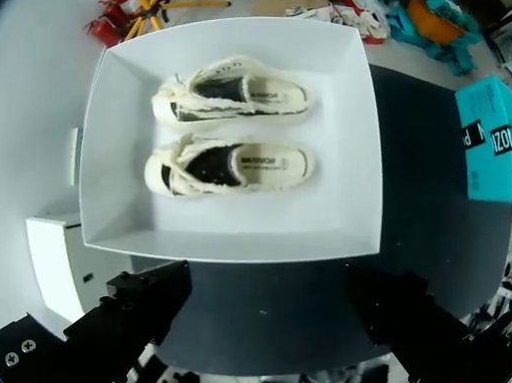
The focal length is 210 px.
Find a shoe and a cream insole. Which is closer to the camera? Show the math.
Shoe: at (192, 166), depth ≈ 27.6 cm
Cream insole: at (266, 165), depth ≈ 31.7 cm
Comparison: 27.6 < 31.7
Answer: shoe
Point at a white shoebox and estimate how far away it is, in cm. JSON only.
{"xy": [326, 217], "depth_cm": 34.8}
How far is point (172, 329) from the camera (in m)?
0.349
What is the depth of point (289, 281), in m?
0.349
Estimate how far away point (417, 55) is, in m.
1.089
